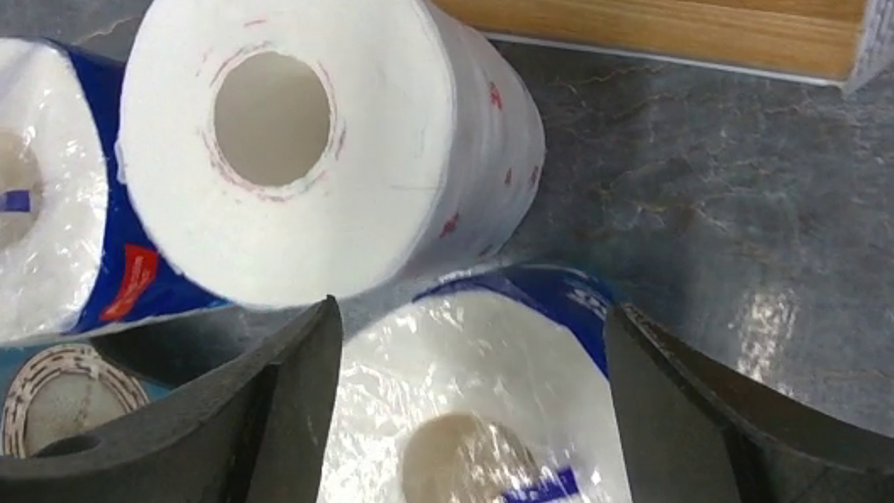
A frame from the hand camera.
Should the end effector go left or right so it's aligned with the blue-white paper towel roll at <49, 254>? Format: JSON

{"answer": "left"}

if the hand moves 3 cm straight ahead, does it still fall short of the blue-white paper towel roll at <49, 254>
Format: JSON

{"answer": true}

